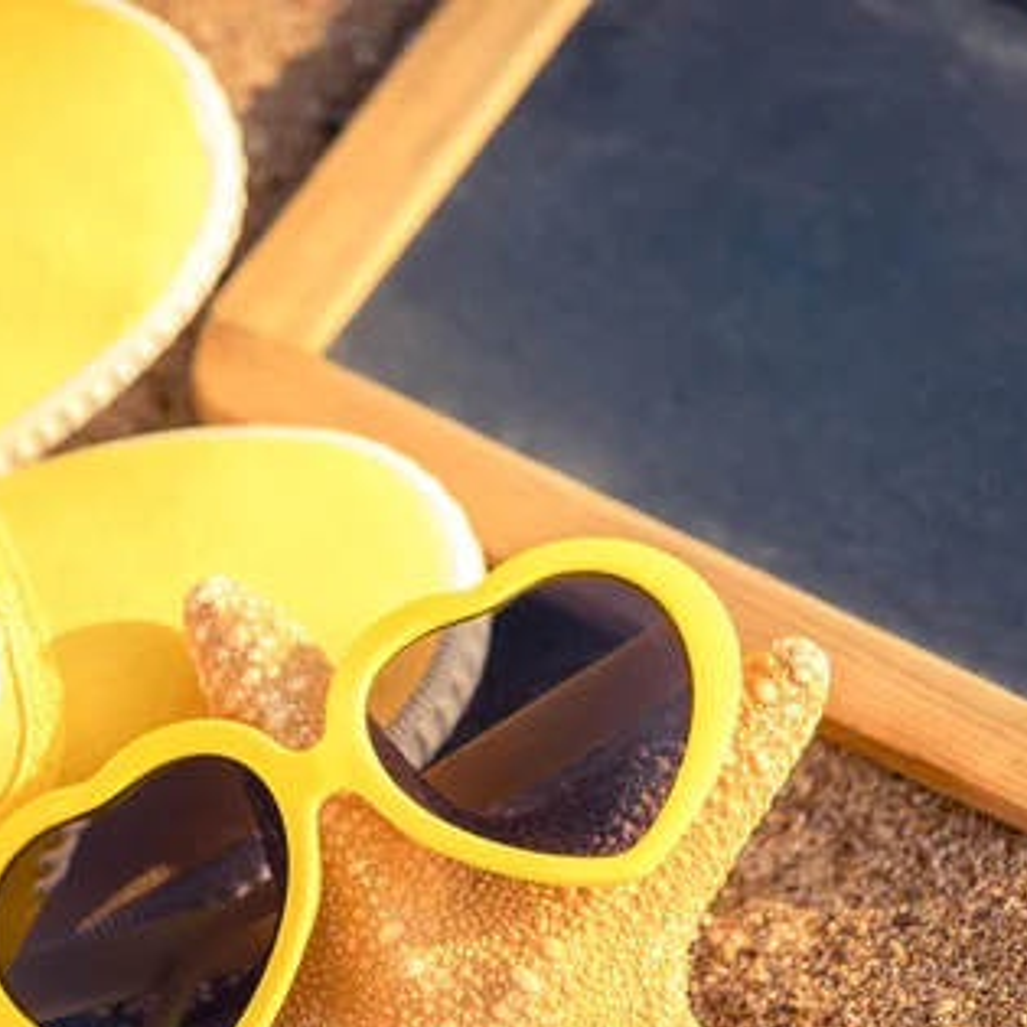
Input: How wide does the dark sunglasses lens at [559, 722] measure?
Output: 0.054 m
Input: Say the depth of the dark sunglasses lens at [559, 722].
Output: 0.564 m
